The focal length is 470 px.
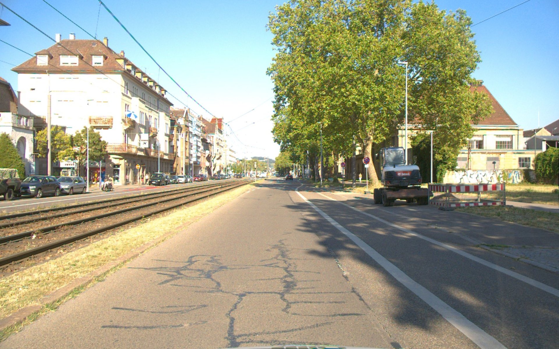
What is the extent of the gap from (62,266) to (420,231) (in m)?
10.0

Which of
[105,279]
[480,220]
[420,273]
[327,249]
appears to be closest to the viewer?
[105,279]

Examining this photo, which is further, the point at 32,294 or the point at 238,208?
the point at 238,208

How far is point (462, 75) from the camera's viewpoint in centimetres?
3838

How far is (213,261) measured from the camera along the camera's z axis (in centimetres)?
821

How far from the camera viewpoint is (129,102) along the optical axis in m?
71.1

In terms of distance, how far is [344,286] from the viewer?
654 cm

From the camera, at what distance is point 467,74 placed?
42.8 m

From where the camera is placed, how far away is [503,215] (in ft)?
54.4

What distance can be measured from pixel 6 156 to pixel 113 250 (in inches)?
1489

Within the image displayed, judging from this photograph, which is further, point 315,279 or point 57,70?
point 57,70

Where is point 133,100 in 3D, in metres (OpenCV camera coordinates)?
(-23.08, -10.37, 72.16)

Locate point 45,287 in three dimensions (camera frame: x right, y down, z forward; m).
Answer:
(-3.01, 1.39, 5.93)

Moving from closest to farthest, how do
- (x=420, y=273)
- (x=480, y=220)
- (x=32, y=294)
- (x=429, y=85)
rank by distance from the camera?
1. (x=32, y=294)
2. (x=420, y=273)
3. (x=480, y=220)
4. (x=429, y=85)

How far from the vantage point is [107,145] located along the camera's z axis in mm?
67012

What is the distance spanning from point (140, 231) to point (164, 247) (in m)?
2.41

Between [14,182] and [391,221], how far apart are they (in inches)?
1029

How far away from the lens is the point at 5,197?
101 ft

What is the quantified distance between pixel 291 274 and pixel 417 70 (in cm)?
3288

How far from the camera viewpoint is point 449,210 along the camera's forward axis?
19355 millimetres

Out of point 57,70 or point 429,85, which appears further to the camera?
point 57,70

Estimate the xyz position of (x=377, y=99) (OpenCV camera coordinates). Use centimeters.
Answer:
(670, -498, 3374)

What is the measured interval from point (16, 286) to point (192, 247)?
393 centimetres
